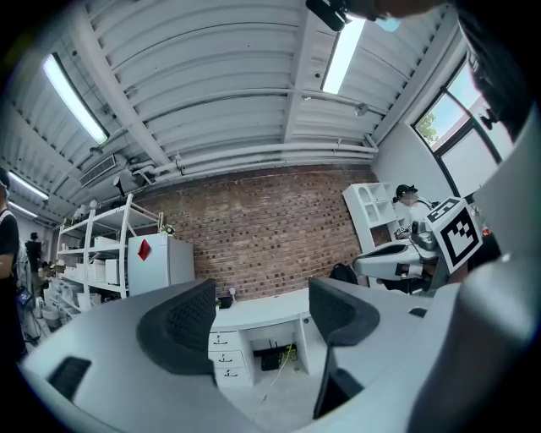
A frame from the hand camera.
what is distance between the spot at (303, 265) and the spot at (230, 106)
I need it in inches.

86.9 inches

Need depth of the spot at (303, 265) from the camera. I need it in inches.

61.1 inches

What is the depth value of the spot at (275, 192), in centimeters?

186.3 centimeters

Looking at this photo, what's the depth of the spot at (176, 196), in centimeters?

174.1 centimeters

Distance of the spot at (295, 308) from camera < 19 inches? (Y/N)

N

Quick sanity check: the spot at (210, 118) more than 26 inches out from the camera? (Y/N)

Y

